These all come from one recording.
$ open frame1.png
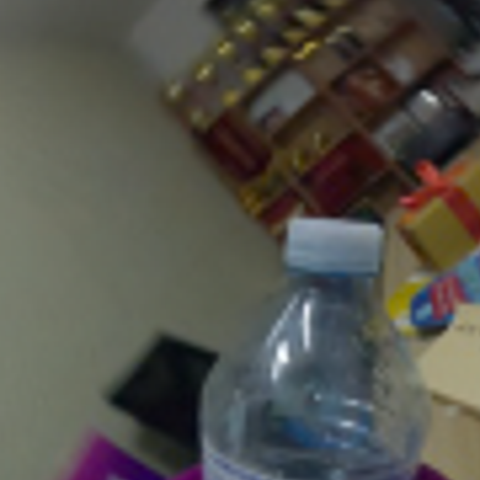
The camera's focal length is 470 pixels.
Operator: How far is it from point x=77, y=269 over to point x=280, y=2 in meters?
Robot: About 2.36 m.
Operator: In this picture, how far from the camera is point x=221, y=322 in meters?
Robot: About 2.42 m.
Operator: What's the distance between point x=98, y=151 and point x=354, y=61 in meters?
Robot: About 1.79 m.
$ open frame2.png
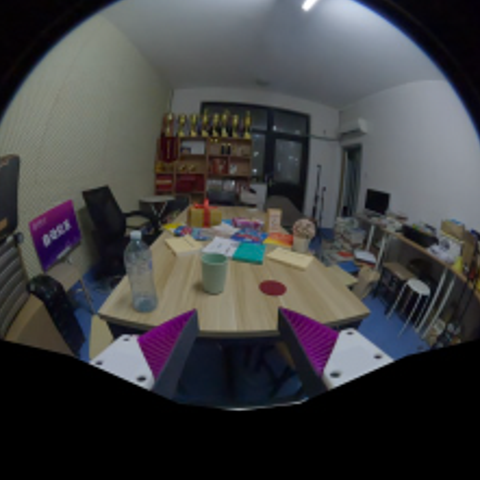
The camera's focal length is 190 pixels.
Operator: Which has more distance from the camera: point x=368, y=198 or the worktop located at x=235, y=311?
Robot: Point x=368, y=198.
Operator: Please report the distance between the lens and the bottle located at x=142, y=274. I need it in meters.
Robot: About 0.40 m.
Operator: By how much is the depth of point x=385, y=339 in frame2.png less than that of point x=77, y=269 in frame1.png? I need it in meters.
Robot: 0.81 m.
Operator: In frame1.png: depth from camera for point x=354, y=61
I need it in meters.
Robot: About 2.98 m.
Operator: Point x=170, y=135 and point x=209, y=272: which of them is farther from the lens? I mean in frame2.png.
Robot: Point x=170, y=135.
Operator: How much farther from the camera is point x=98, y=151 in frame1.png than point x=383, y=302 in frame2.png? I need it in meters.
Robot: 0.91 m.
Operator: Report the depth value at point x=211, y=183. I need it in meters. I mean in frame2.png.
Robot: About 3.49 m.
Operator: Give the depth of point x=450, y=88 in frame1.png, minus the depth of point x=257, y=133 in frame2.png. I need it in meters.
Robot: -0.51 m.
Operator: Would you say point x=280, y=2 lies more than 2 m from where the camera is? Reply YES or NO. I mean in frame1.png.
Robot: YES.
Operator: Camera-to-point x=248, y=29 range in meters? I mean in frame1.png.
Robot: About 3.19 m.
